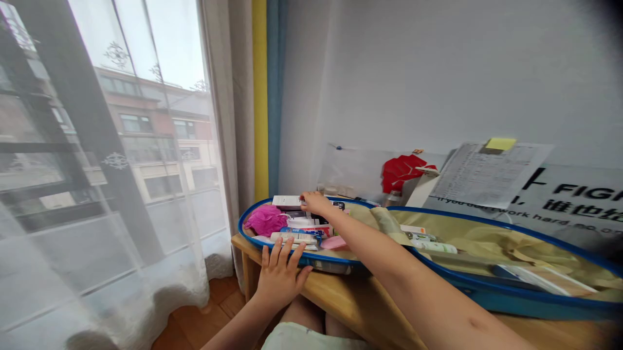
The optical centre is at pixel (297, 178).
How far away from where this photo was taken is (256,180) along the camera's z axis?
29.37 inches

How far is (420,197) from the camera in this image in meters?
0.651

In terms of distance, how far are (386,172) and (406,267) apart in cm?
63.6

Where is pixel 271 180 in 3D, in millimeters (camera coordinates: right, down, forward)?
(-142, 17, 827)

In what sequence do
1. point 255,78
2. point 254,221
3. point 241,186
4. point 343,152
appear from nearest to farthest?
point 254,221
point 255,78
point 241,186
point 343,152

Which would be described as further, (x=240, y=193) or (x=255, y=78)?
(x=240, y=193)

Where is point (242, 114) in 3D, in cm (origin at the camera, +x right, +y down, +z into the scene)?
(-21.3, -32.8, 59.5)

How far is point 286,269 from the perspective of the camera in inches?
12.09

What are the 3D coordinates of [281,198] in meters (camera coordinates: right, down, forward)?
(-0.056, 0.096, 0.547)

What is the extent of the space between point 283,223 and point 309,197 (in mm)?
130

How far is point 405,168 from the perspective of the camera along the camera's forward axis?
0.706 meters

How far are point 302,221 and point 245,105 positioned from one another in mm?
597

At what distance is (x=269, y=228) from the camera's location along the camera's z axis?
436mm

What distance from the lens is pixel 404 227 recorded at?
1.736 ft

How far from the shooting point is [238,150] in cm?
66.2

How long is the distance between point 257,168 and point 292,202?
1.023 feet

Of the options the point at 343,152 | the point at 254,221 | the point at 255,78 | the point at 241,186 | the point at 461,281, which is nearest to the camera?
the point at 461,281

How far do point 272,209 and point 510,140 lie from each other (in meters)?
0.848

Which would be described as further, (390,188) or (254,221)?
(390,188)

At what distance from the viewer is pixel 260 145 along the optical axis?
0.683 m

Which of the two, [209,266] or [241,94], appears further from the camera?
[209,266]

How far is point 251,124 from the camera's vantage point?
622 millimetres

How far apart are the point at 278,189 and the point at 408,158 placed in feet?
2.290
